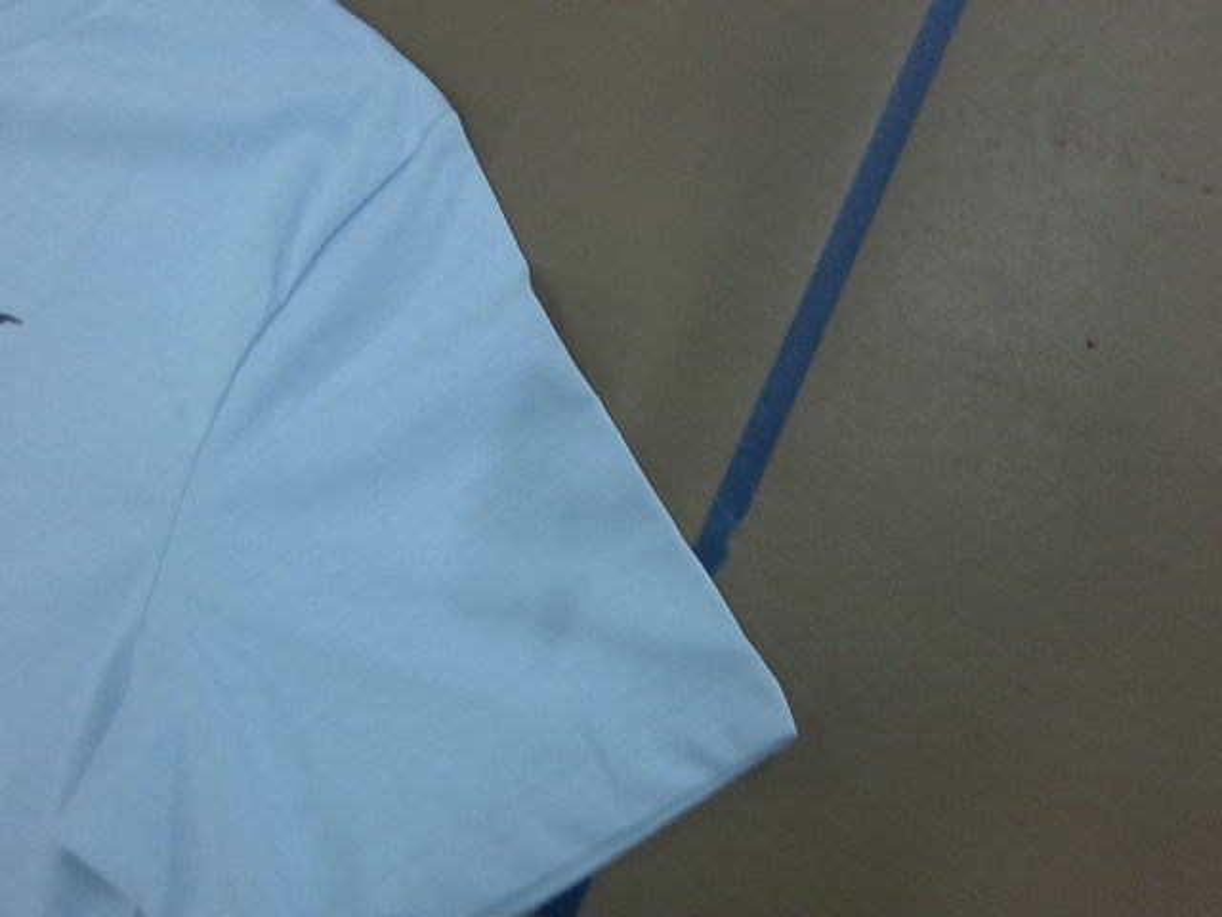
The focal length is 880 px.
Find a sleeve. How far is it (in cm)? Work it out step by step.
Location: (443, 663)
Edges: (109, 724), (619, 436)
Size in pixels = √((619 - 109)² + (724 - 436)²) = 586 px
Physical size ≈ 17.3 cm
Distance from the camera = focal length · physical size / size in pixels = 880 · 17.3 / 586 = 26.0 cm
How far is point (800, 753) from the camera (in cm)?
23.9
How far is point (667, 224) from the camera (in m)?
0.279
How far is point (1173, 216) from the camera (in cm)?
26.1
